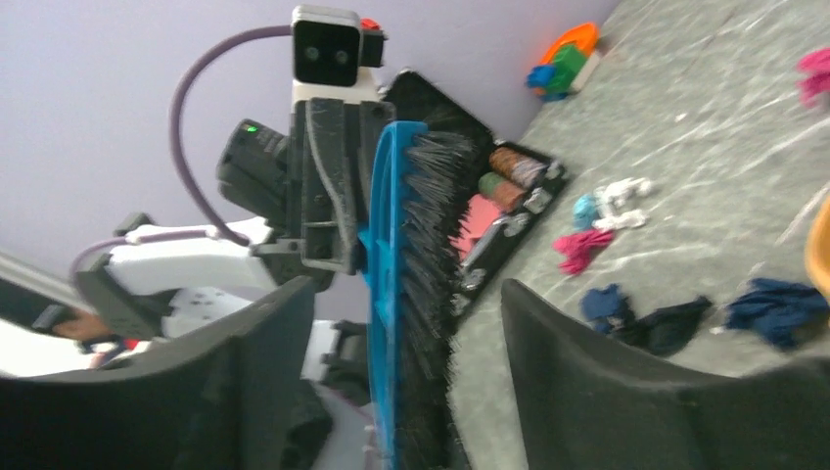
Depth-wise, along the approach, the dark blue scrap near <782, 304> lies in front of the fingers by 6.2 cm.
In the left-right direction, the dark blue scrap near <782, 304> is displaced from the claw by 24.3 cm to the right.
